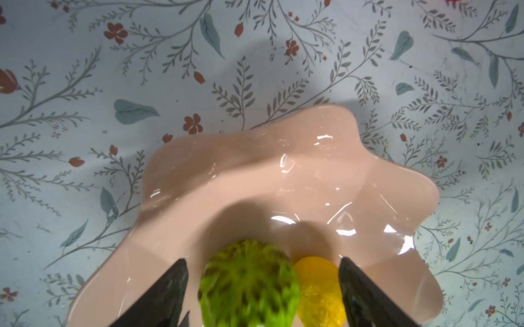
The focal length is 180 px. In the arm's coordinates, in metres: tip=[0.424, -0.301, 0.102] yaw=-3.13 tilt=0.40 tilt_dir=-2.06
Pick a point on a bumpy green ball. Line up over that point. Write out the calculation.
Bumpy green ball: at (250, 287)
Where the gripper would land: (242, 209)
Error right in the picture ≈ -0.002 m
Error up in the picture ≈ -0.027 m
Picture right, in the arm's axes = (cos(yaw), sin(yaw)) = (cos(-3.13), sin(-3.13)) = (-1.000, -0.012)
Picture up, in the arm's axes = (-sin(yaw), cos(yaw)) = (0.012, -1.000)
Move = error right · picture right + error up · picture up = -0.002 · (-1.000, -0.012) + (-0.027) · (0.012, -1.000) = (0.002, 0.027) m
Goal = tip + move = (0.424, -0.301) + (0.002, 0.027) = (0.426, -0.274) m
Distance to move = √(0.002² + 0.027²) = 0.027 m
Lined up before moving (within 0.02 m)? 0.027 ≥ 0.02, so no
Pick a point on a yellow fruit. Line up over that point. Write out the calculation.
Yellow fruit: at (321, 311)
Where the gripper would land: (242, 209)
Error right in the picture ≈ 0.052 m
Error up in the picture ≈ -0.058 m
Picture right, in the arm's axes = (cos(yaw), sin(yaw)) = (cos(-3.13), sin(-3.13)) = (-1.000, -0.012)
Picture up, in the arm's axes = (-sin(yaw), cos(yaw)) = (0.012, -1.000)
Move = error right · picture right + error up · picture up = 0.052 · (-1.000, -0.012) + (-0.058) · (0.012, -1.000) = (-0.053, 0.057) m
Goal = tip + move = (0.424, -0.301) + (-0.053, 0.057) = (0.371, -0.244) m
Distance to move = √((-0.053)² + 0.057²) = 0.078 m
Lined up before moving (within 0.02 m)? 0.078 ≥ 0.02, so no
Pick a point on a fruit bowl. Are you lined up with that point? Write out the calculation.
Fruit bowl: at (288, 184)
Where the gripper would land: (242, 209)
Error right in the picture ≈ 0.037 m
Error up in the picture ≈ 0.027 m
Picture right, in the arm's axes = (cos(yaw), sin(yaw)) = (cos(-3.13), sin(-3.13)) = (-1.000, -0.012)
Picture up, in the arm's axes = (-sin(yaw), cos(yaw)) = (0.012, -1.000)
Move = error right · picture right + error up · picture up = 0.037 · (-1.000, -0.012) + 0.027 · (0.012, -1.000) = (-0.037, -0.027) m
Goal = tip + move = (0.424, -0.301) + (-0.037, -0.027) = (0.387, -0.328) m
Distance to move = √((-0.037)² + (-0.027)²) = 0.046 m
Lined up (within 0.02 m)? 0.046 ≥ 0.02, so no
